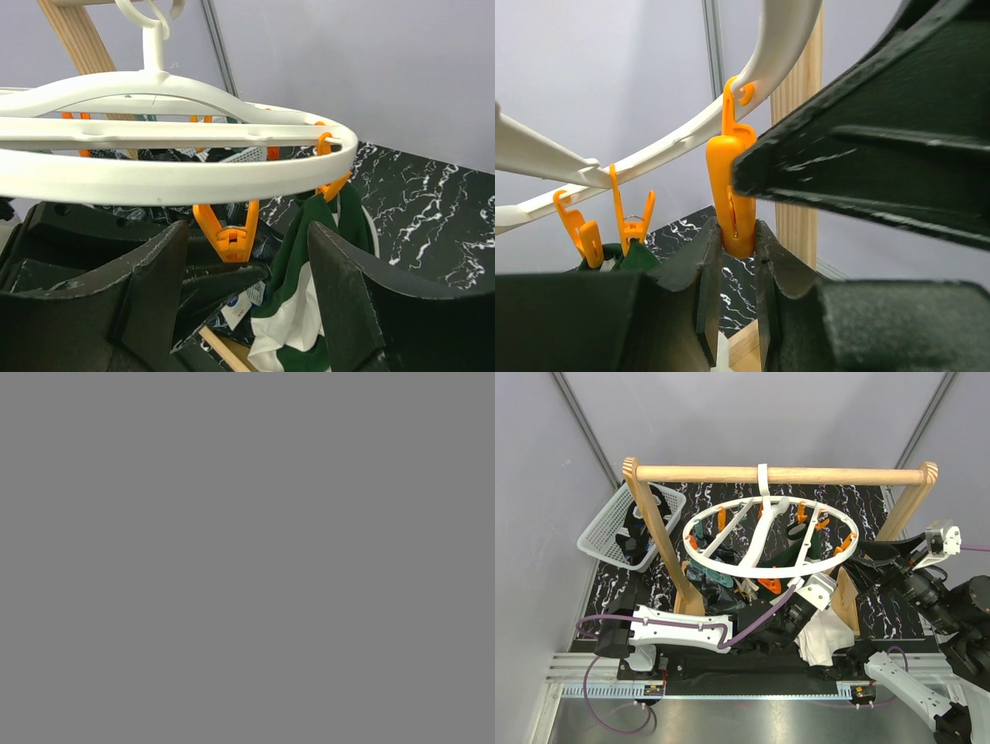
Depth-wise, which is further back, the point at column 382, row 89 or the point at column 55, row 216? the point at column 382, row 89
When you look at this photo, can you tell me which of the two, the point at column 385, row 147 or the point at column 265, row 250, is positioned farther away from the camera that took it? the point at column 385, row 147
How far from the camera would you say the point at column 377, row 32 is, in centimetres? 67.4 cm
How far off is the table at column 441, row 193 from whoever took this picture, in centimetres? 70.5 cm
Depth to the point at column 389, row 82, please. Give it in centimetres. 73.5 cm
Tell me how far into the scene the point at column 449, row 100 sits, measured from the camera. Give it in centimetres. 66.9 cm
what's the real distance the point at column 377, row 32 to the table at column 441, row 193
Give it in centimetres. 39.9 cm
